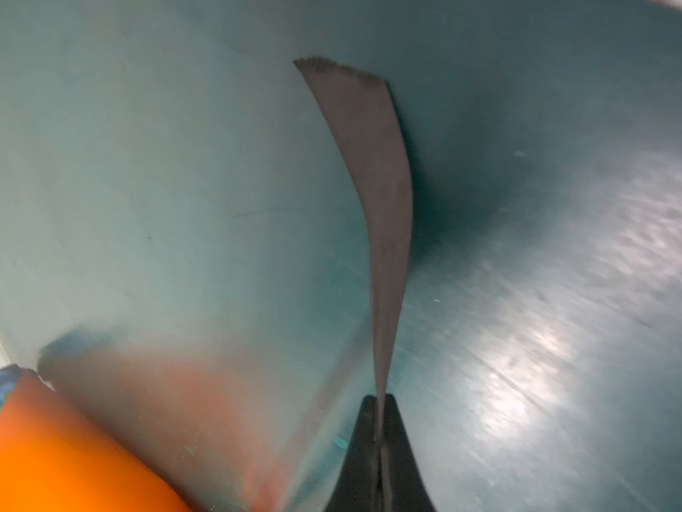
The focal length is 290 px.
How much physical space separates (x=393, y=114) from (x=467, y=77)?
2.3cm

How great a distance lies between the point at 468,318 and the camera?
0.10 meters

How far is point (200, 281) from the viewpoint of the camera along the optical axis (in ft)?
0.59

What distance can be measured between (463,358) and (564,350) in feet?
0.12

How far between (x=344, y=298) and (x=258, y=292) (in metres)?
0.05

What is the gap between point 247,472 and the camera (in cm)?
26.0

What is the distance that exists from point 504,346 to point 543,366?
0.01 meters

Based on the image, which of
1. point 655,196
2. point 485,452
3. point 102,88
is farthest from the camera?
point 102,88

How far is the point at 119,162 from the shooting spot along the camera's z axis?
0.569 ft

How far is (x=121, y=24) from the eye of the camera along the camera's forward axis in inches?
5.25

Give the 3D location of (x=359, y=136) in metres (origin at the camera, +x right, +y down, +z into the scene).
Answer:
(0.007, -0.038, 0.096)

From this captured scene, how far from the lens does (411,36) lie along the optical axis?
3.14 inches

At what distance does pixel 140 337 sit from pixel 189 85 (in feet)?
0.68

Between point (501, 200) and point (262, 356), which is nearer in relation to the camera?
point (501, 200)

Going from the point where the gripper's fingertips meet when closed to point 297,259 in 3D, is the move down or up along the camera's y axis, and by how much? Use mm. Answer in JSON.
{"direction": "up", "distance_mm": 47}

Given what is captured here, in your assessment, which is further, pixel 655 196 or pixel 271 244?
pixel 271 244

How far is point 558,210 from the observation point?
77 millimetres

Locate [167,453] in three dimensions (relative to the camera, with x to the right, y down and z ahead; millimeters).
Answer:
(-185, 200, 339)

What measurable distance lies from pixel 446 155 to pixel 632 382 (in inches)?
3.60

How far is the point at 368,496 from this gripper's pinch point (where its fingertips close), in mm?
31

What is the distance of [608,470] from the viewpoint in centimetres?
9.9

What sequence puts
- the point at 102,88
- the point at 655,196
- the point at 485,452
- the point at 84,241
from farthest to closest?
1. the point at 84,241
2. the point at 102,88
3. the point at 485,452
4. the point at 655,196

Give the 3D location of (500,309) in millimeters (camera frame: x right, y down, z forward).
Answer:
(57, 18, 96)

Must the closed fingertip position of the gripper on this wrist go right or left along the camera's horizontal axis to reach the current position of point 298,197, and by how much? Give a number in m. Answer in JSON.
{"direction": "left", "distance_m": 0.027}

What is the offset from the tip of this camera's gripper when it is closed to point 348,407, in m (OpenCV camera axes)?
(-0.005, 0.029, 0.064)

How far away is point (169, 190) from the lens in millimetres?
161

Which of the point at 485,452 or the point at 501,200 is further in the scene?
the point at 485,452
